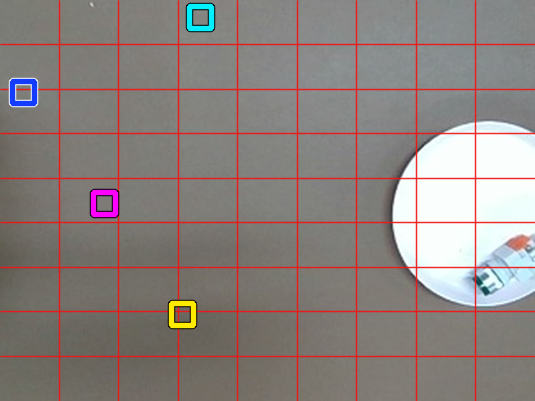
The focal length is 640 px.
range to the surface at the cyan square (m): 0.632
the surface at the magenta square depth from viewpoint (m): 0.653
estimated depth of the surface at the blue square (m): 0.645
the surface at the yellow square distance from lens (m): 0.660
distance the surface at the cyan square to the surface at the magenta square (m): 0.213
